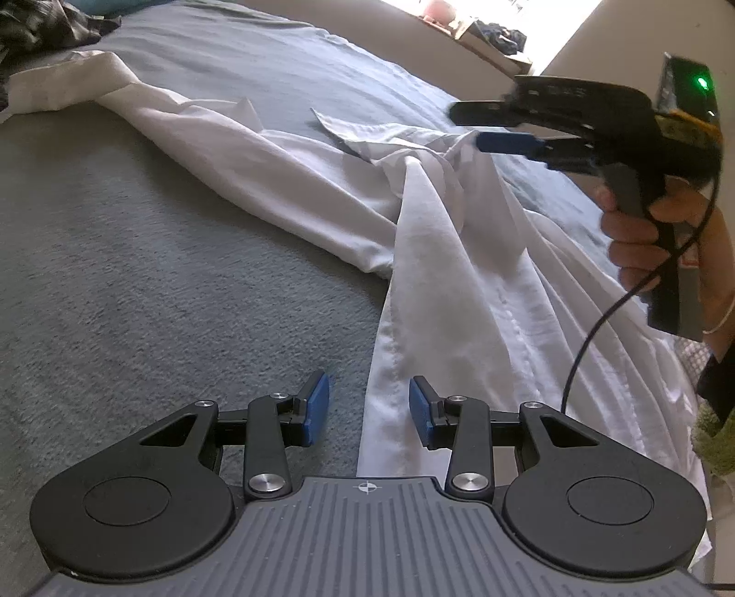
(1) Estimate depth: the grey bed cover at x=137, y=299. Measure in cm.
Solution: 13.7 cm
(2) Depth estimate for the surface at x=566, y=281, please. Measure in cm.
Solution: 32.6 cm
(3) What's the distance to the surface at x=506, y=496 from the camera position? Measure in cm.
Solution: 5.6 cm
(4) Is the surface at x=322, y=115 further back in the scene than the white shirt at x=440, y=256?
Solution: yes
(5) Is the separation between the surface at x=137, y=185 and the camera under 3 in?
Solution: no
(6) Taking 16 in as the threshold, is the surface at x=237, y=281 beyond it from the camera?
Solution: no
